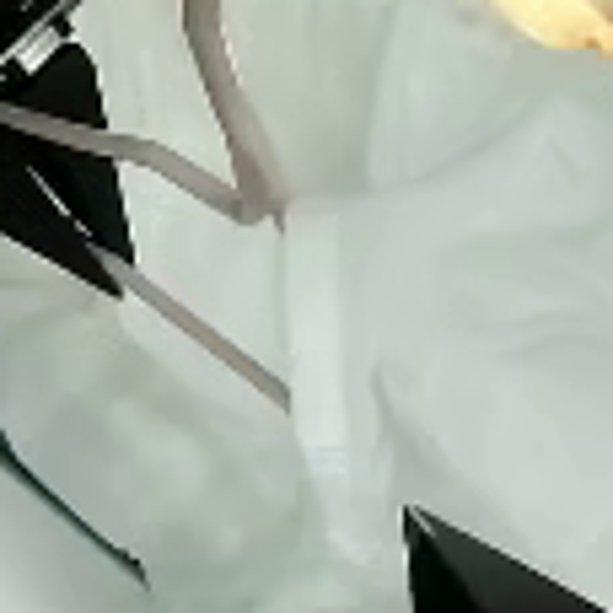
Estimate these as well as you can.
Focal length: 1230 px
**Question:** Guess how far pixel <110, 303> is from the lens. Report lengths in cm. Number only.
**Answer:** 57.0

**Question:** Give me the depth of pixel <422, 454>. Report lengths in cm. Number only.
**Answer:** 53.3

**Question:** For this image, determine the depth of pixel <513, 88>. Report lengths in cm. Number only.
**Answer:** 55.0

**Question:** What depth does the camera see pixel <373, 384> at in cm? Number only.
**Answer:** 53.7

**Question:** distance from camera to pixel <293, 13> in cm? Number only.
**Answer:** 57.3

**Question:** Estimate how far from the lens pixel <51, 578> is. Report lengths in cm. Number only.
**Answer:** 56.7

